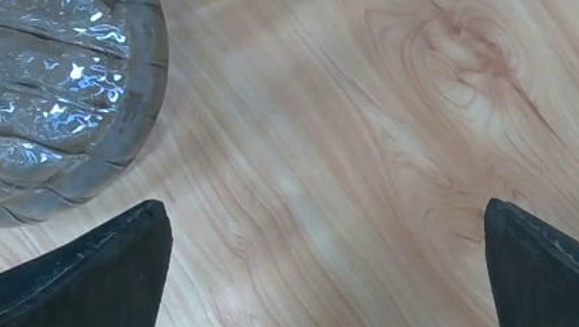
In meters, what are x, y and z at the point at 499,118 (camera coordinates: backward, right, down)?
(-0.192, 0.072, -0.015)

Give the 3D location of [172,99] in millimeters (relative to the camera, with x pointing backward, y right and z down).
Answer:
(-205, -40, -22)

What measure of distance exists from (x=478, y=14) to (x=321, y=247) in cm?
9.6

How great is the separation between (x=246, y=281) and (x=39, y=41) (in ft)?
0.330

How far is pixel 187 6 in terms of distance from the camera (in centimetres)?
20.3

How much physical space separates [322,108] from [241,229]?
0.050m

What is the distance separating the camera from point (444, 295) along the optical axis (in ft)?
0.642

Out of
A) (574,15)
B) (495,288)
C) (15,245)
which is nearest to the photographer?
(495,288)

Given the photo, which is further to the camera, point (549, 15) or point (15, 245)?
point (15, 245)

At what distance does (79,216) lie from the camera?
0.209m

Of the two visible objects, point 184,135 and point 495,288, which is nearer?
point 495,288

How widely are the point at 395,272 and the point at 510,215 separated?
0.248 feet

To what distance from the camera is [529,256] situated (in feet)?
0.367

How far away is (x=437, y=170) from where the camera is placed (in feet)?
0.639

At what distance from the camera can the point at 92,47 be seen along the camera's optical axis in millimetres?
165

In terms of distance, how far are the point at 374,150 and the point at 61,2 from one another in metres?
0.106

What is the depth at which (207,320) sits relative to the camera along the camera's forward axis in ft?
0.672

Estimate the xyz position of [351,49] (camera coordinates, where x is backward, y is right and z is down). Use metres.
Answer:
(-0.197, 0.021, -0.039)

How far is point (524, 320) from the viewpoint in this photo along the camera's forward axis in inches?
4.59

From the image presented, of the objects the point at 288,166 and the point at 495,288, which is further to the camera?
the point at 288,166

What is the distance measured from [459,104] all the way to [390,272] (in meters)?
0.062

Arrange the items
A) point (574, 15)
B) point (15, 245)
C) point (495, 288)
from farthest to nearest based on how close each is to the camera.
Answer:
point (15, 245) → point (574, 15) → point (495, 288)

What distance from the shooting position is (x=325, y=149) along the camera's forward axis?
19.9 cm
